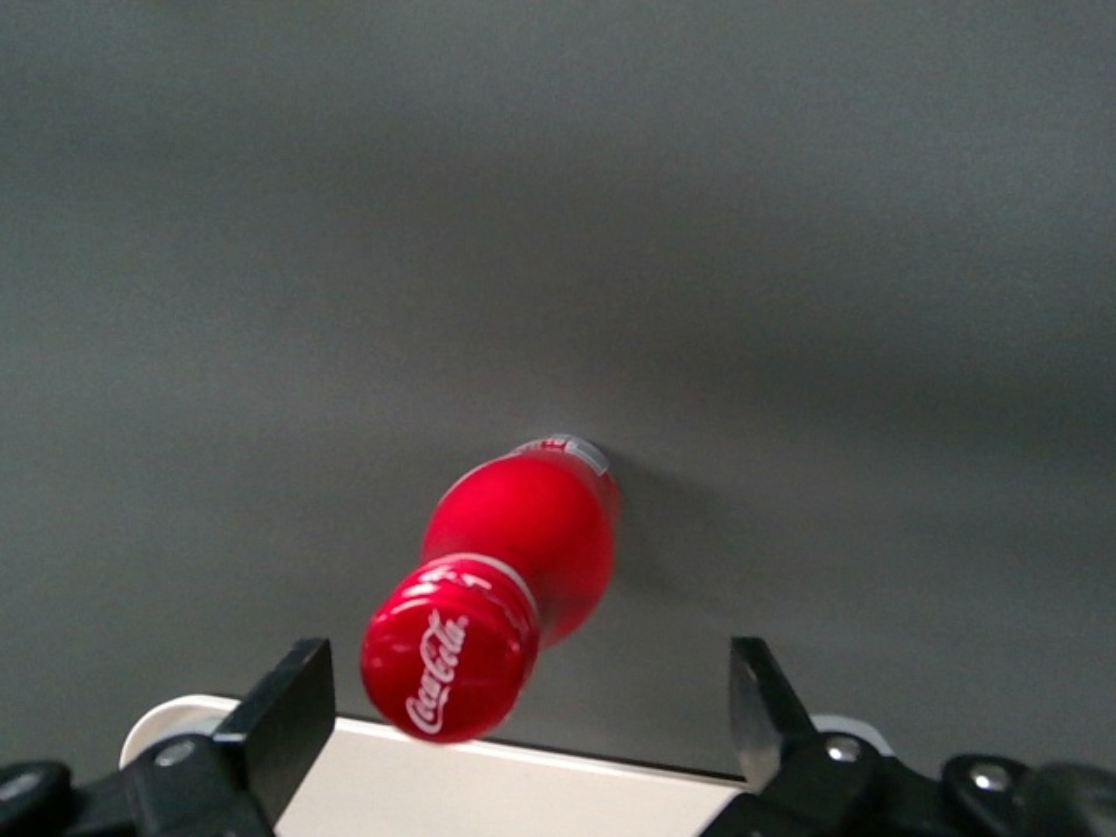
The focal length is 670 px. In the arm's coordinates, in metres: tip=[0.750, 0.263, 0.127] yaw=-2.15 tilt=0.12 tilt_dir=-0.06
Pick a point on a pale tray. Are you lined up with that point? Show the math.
Pale tray: at (523, 785)
Where the gripper would land: (524, 650)
Error right in the image ≈ -0.021 m
Error up in the image ≈ -0.113 m
Image right, in the arm's axes = (cos(yaw), sin(yaw)) = (cos(-2.15), sin(-2.15)) = (-0.547, -0.837)
Image up, in the arm's axes = (-sin(yaw), cos(yaw)) = (0.837, -0.547)
Move = error right × image right + error up × image up = -0.021 × (-0.547, -0.837) + (-0.113) × (0.837, -0.547) = (-0.083, 0.079) m
New position = tip + move = (0.750, 0.263) + (-0.083, 0.079) = (0.667, 0.342) m
Length of the move = √((-0.083)² + 0.079²) = 0.115 m
Lined up (within 0.02 m)? 0.115 ≥ 0.02, so no
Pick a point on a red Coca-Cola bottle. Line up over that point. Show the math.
Red Coca-Cola bottle: at (523, 576)
Where the gripper would land: (524, 650)
Error right in the image ≈ 0.004 m
Error up in the image ≈ 0.024 m
Image right, in the arm's axes = (cos(yaw), sin(yaw)) = (cos(-2.15), sin(-2.15)) = (-0.547, -0.837)
Image up, in the arm's axes = (-sin(yaw), cos(yaw)) = (0.837, -0.547)
Move = error right × image right + error up × image up = 0.004 × (-0.547, -0.837) + 0.024 × (0.837, -0.547) = (0.018, -0.016) m
New position = tip + move = (0.750, 0.263) + (0.018, -0.016) = (0.768, 0.247) m
Length of the move = √(0.018² + (-0.016)²) = 0.024 m
Lined up to begin with (within 0.02 m)? 0.024 ≥ 0.02, so no
